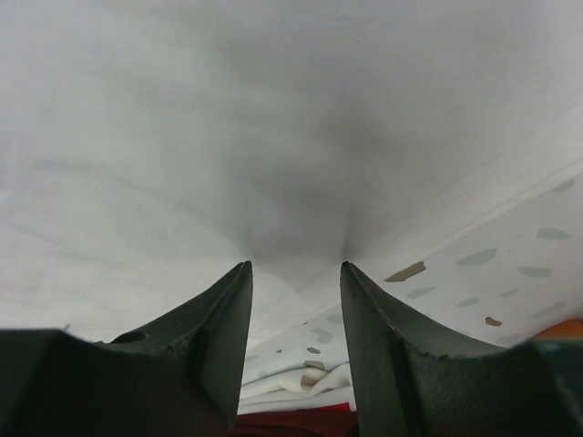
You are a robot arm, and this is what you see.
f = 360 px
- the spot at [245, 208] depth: 14 centimetres
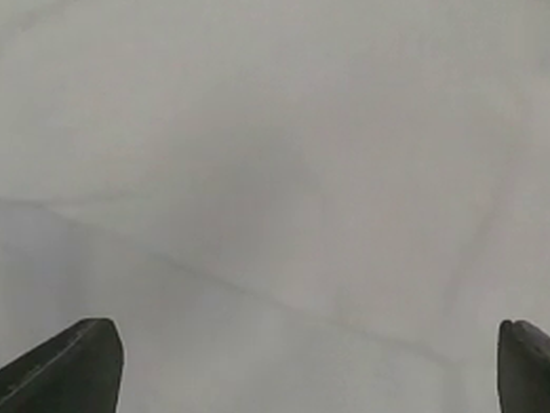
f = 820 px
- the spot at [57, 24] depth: 25 centimetres
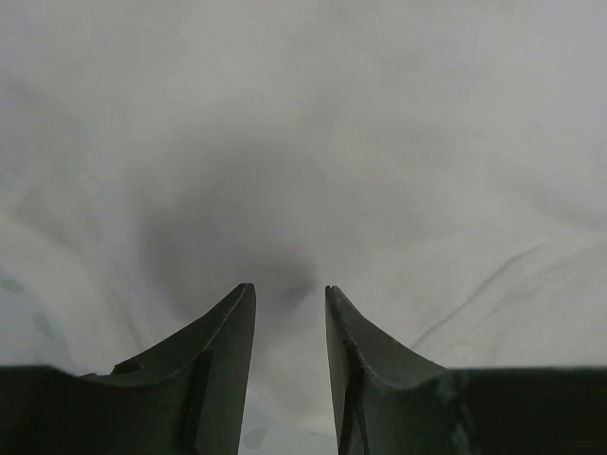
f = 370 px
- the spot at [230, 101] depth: 13 centimetres
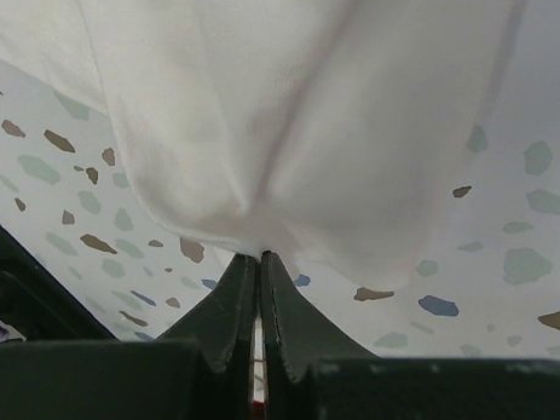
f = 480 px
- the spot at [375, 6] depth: 11 centimetres
